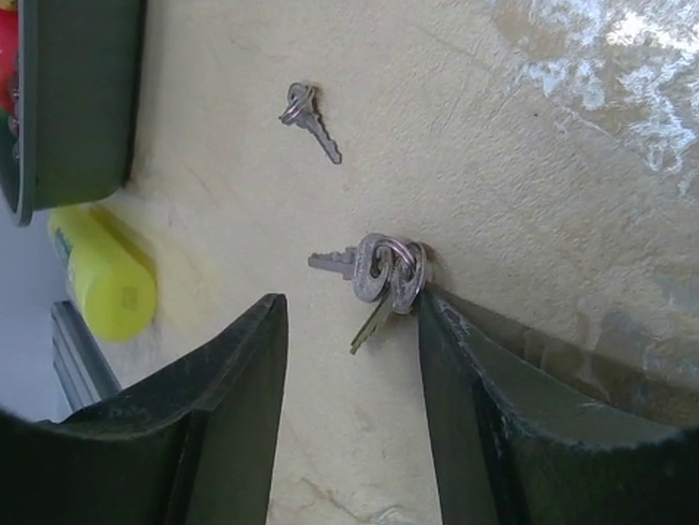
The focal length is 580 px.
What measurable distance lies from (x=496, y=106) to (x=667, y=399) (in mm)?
70

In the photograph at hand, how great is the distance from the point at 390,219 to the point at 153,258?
0.22 m

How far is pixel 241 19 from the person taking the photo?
22.4 centimetres

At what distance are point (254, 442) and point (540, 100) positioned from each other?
0.09 meters

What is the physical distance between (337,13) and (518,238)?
93 millimetres

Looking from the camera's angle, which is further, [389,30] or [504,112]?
[389,30]

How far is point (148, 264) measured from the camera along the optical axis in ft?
1.14

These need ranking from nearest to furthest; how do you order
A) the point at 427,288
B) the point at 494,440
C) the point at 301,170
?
the point at 494,440 < the point at 427,288 < the point at 301,170

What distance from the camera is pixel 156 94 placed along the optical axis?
0.31m

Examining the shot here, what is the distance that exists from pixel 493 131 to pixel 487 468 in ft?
0.27

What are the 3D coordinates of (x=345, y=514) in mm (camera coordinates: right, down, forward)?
(-1, 85, 199)

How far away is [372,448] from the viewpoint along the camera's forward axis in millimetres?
182

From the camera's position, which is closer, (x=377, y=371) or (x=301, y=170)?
(x=377, y=371)

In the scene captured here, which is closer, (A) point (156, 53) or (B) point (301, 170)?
(B) point (301, 170)

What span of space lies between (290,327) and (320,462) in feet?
0.16

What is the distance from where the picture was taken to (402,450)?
0.17 m

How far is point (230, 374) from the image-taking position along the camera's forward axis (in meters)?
0.09

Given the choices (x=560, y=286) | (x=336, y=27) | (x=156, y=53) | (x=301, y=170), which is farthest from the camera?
(x=156, y=53)

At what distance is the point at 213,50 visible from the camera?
0.25 metres

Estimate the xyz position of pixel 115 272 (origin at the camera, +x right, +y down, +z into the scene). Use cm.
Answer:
(-13.1, 0.5, 32.4)

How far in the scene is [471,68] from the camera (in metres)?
0.13

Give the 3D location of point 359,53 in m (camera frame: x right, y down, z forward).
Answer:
(0.003, -0.061, 0.166)

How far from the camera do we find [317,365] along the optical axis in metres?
0.20
